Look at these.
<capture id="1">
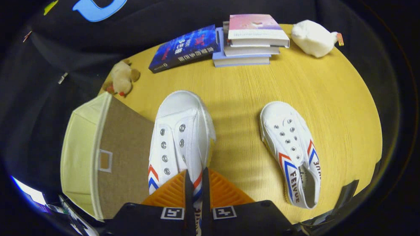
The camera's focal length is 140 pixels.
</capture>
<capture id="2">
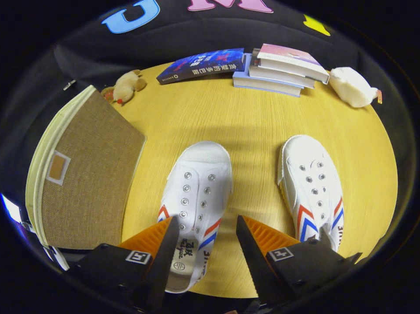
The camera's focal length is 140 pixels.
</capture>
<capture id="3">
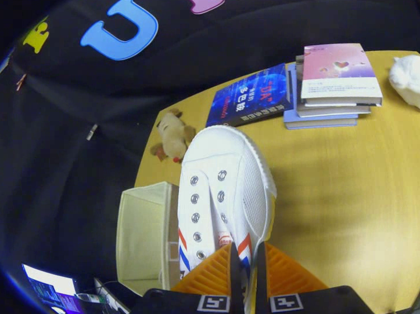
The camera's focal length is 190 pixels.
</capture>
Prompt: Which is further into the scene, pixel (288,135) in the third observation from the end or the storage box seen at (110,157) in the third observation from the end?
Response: pixel (288,135) in the third observation from the end

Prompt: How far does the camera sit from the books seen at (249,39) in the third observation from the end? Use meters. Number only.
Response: 0.288

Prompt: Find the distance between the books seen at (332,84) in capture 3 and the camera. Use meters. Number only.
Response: 0.298

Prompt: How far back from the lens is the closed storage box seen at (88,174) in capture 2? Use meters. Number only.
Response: 0.147

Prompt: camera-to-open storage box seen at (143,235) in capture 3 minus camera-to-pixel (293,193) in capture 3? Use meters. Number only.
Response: 0.100

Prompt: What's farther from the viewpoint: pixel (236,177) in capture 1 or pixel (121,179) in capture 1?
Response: pixel (236,177) in capture 1

